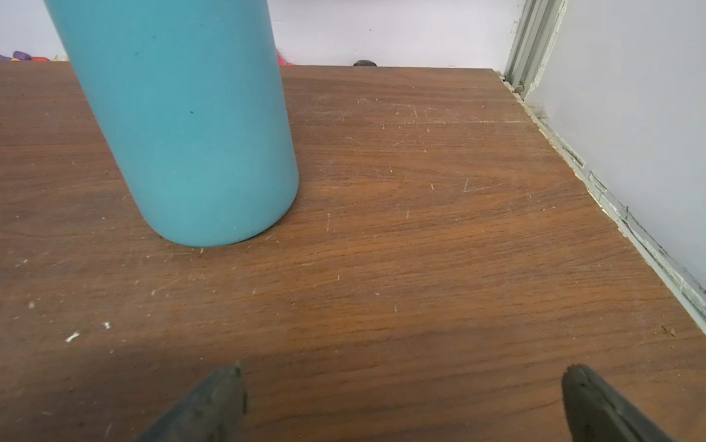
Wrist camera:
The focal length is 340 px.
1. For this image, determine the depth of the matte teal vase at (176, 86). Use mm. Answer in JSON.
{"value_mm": 149}
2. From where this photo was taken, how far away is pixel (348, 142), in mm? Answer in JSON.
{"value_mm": 302}
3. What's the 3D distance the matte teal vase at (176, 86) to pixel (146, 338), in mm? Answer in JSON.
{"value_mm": 121}
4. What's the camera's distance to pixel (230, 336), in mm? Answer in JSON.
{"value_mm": 193}
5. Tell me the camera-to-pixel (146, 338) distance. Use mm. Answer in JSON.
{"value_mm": 194}
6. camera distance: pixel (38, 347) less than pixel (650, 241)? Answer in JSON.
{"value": true}
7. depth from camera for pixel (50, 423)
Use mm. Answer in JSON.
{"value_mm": 171}
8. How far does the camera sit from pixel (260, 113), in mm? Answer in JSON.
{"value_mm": 183}
